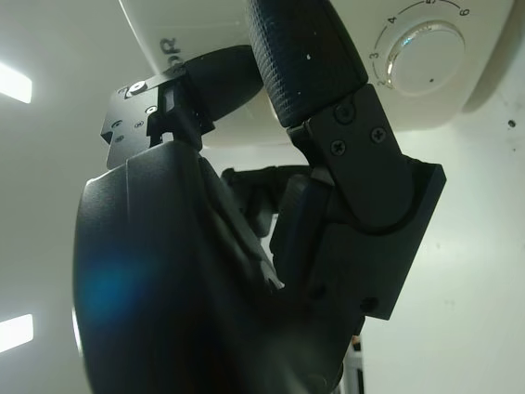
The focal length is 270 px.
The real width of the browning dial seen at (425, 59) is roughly 0.029 metres.
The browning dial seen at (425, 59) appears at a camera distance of 0.113 metres.
